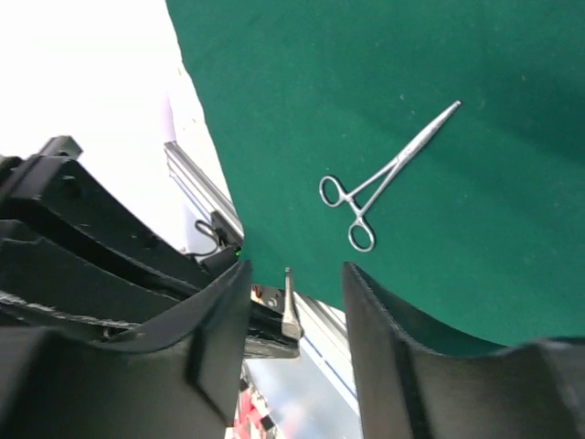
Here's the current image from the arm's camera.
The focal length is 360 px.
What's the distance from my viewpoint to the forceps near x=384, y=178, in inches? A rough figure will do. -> The forceps near x=384, y=178 appears at a camera distance of 11 inches.
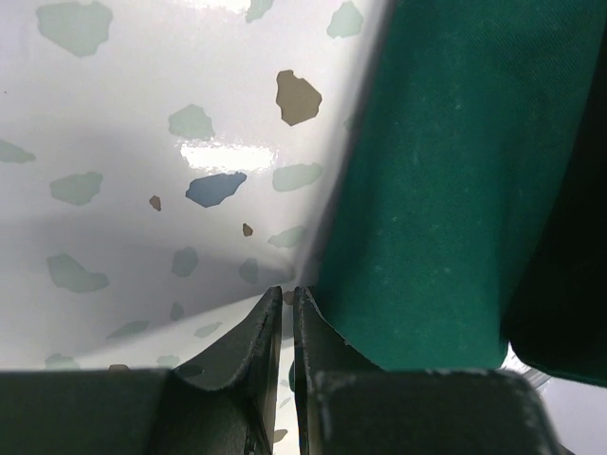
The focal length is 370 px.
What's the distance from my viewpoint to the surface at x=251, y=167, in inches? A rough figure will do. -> The surface at x=251, y=167 appears at a camera distance of 5 inches.
